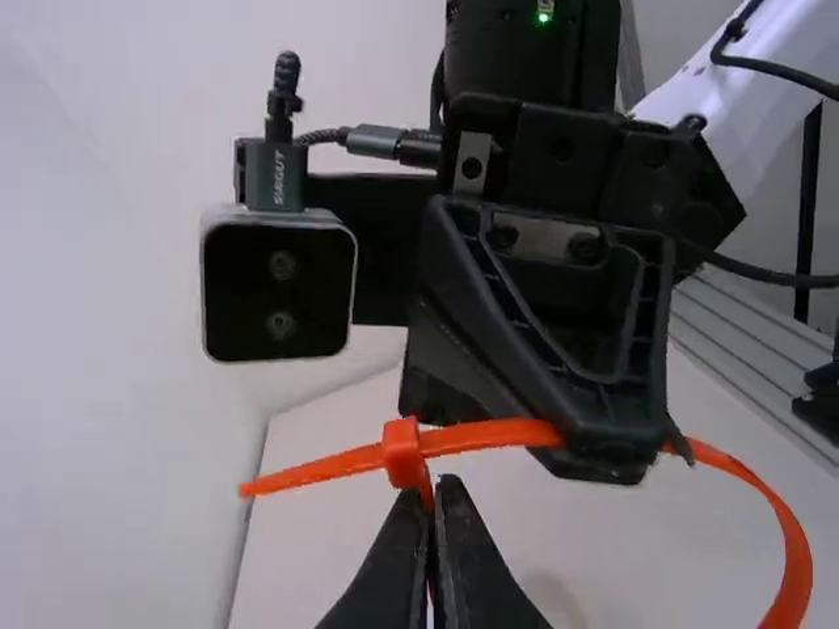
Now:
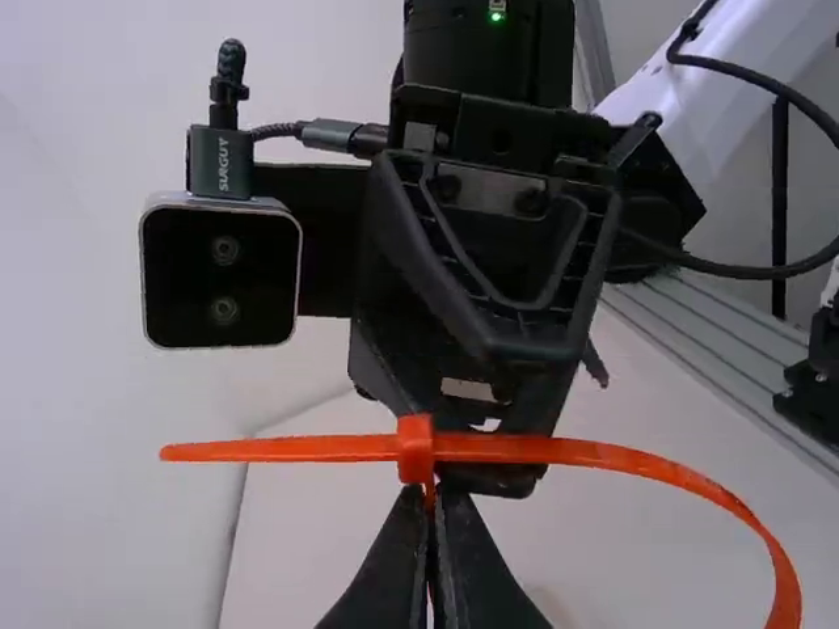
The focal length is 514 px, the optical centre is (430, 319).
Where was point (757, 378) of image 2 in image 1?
[773, 378]
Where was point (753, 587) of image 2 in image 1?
[762, 585]
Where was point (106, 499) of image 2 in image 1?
[130, 477]
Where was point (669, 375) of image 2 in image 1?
[684, 373]
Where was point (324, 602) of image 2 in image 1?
[337, 584]
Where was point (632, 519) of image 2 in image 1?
[643, 514]
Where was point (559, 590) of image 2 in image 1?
[568, 581]
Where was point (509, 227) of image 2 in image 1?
moved
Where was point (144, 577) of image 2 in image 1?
[165, 553]
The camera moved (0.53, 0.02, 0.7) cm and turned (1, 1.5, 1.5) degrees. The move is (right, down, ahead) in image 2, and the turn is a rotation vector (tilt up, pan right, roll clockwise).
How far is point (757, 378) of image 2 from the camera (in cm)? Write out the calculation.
Same point in image 1: (773, 378)
Lens distortion: small
Corrected for the turn = (773, 378) rotated by (-1, -1.5, -1.5) degrees = (756, 377)
Disparity in x = 756 − 757 = -1 px, too small to triangulate
Depth by eye ≈ 59.2 cm
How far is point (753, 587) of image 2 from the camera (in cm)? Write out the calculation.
Same point in image 1: (762, 585)
Lens distortion: small
Corrected for the turn = (762, 585) rotated by (-1, -1.5, -1.5) degrees = (753, 583)
Disparity in y = 583 − 587 = -4 px, too small to triangulate
Depth by eye ≈ 43.6 cm
